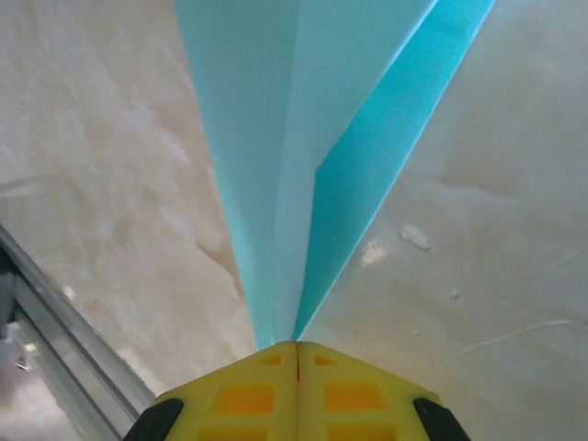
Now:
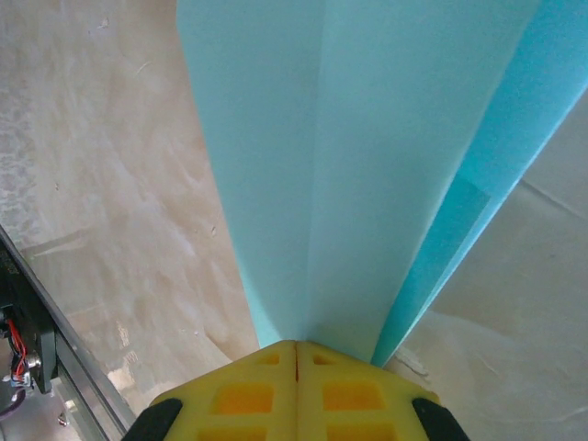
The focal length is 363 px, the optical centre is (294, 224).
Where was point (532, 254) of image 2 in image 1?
[543, 115]
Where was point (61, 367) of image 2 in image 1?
[20, 312]
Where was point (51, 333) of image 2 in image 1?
[8, 274]
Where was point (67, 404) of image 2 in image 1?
[27, 348]
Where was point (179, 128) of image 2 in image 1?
[178, 26]
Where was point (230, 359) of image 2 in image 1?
[222, 268]
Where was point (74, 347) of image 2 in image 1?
[40, 290]
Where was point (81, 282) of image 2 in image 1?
[49, 213]
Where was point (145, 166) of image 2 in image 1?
[135, 73]
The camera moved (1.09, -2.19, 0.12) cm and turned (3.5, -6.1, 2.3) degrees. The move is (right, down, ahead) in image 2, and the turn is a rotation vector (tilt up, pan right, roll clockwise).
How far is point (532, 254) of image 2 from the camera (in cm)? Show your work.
Match in image 1: (543, 115)
Lens distortion: small
With the camera's turn undone = (543, 115) rotated by (-3.5, 6.1, -2.3) degrees = (595, 120)
Shift in y = 120 - 254 = -134 px
Pixels from centre = 120 - 224 = -104 px
Depth = (focal length * move down - pixels from centre * move ahead) / shift = (363 * (-2.19) - (-104) * 0.12) / (-134) = (-794.97 - (-12.48)) / (-134) = -782.49 / (-134) = 5.8 cm
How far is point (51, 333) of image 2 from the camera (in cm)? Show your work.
Match in image 1: (8, 274)
Lens distortion: small
With the camera's turn undone = (8, 274) rotated by (-3.5, 6.1, -2.3) degrees = (66, 302)
Shift in y = 302 - 333 = -31 px
Pixels from centre = 302 - 224 = 78 px
Depth = (focal length * move down - pixels from centre * move ahead) / shift = (363 * (-2.19) - 78 * 0.12) / (-31) = (-794.97 - 9.36) / (-31) = -804.33 / (-31) = 25.9 cm
